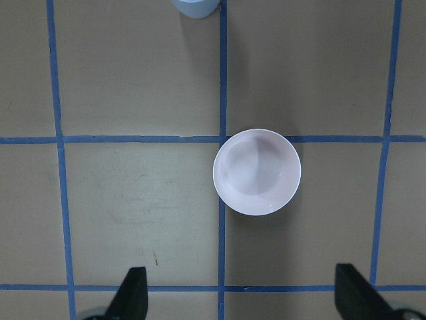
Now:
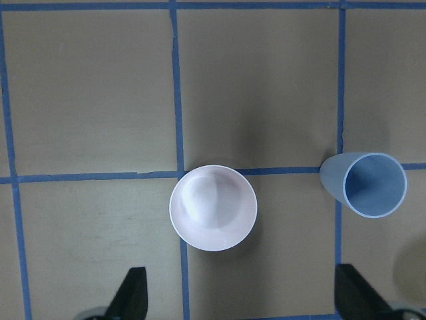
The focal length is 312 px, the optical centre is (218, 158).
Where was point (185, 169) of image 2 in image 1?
[227, 134]
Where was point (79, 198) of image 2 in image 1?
[122, 159]
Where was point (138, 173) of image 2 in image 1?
[181, 137]
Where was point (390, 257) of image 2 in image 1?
out of view
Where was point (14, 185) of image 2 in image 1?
[59, 144]
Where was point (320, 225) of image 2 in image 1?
[361, 196]
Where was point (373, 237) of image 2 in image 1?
[415, 211]
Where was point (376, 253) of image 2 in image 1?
[417, 228]
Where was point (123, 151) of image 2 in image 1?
[166, 114]
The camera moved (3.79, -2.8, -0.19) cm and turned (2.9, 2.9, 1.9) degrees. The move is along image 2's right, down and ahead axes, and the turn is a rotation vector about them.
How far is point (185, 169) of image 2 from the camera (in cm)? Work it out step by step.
In image 1: (227, 134)
Lens distortion: small
Corrected for the turn = (227, 134) rotated by (-2.9, -2.9, -1.9) degrees = (211, 150)
Shift in x = 211 - 185 = 26 px
Pixels from centre = 211 - 218 = -7 px
Depth = (focal length × move right - pixels from centre × move ahead) / shift = (312 × 3.79 - (-7) × (-0.19)) / 26 = (1182.48 - 1.33) / 26 = 1181.15 / 26 = 45.4 cm
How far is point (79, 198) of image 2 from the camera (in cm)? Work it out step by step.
In image 1: (122, 159)
Lens distortion: small
Corrected for the turn = (122, 159) rotated by (-2.9, -2.9, -1.9) degrees = (105, 178)
Shift in x = 105 - 79 = 26 px
Pixels from centre = 105 - 218 = -113 px
Depth = (focal length × move right - pixels from centre × move ahead) / shift = (312 × 3.79 - (-113) × (-0.19)) / 26 = (1182.48 - 21.47) / 26 = 1161.01 / 26 = 44.7 cm
